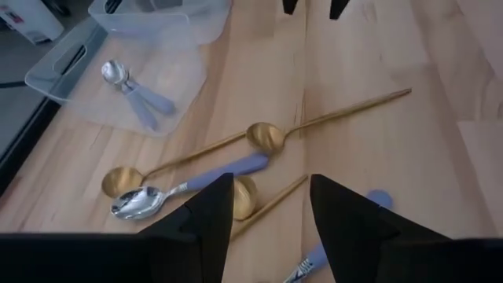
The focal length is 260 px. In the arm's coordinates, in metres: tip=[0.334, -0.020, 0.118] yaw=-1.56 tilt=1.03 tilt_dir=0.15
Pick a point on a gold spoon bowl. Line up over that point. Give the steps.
Gold spoon bowl: pixel (245, 196)
Going straight down, the gripper lands at: (301, 259)
Offset right in the image ~ -0.042 m
Offset up in the image ~ 0.051 m
Image right, in the arm's axes = (cos(yaw), sin(yaw)) = (cos(-1.56), sin(-1.56)) = (0.011, -1.000)
Image up, in the arm's axes = (-sin(yaw), cos(yaw)) = (1.000, 0.011)
Move = offset right * image right + offset up * image up = -0.042 * (0.011, -1.000) + 0.051 * (1.000, 0.011) = (0.051, 0.043) m
Goal = tip + move = (0.334, -0.020) + (0.051, 0.043) = (0.385, 0.023) m
Length of the move = sqrt(0.051**2 + 0.043**2) = 0.067 m
Already lined up (within 0.02 m)? 0.067 >= 0.02, so no
